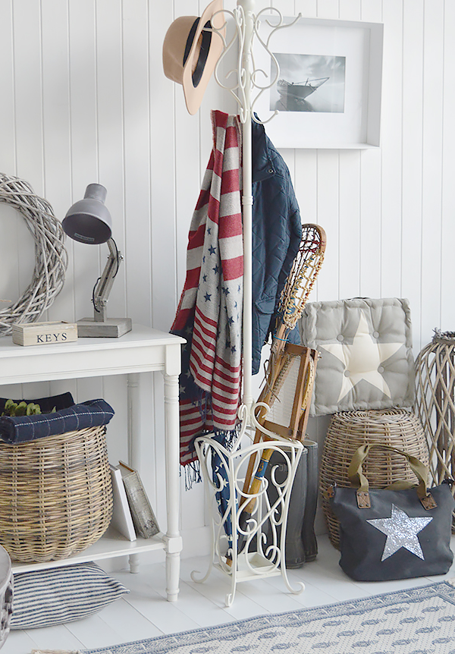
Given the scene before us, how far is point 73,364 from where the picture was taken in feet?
7.42

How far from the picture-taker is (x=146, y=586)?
8.55 ft

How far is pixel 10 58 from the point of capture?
2.47 metres

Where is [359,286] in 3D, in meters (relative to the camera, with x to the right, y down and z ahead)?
(0.49, -0.15, 3.07)

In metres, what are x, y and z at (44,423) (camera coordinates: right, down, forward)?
(-0.49, 0.26, 2.19)

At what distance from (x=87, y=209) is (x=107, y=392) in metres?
0.72

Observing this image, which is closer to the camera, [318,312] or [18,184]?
[18,184]

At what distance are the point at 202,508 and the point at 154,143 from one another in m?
1.26

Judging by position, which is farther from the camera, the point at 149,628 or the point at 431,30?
the point at 431,30

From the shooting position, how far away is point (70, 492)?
2260 millimetres

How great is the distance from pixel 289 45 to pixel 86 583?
186cm

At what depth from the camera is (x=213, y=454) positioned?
2581 millimetres

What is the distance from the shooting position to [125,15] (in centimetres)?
259

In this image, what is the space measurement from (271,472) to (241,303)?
1.77 ft

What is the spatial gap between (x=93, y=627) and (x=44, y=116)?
1512 millimetres

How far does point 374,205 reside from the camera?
10.0ft

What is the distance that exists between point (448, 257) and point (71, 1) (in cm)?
168

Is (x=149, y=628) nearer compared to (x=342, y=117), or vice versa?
(x=149, y=628)

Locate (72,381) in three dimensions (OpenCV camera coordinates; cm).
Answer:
(-50, 17, 265)

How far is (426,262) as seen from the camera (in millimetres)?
3185

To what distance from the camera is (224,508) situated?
2606 mm
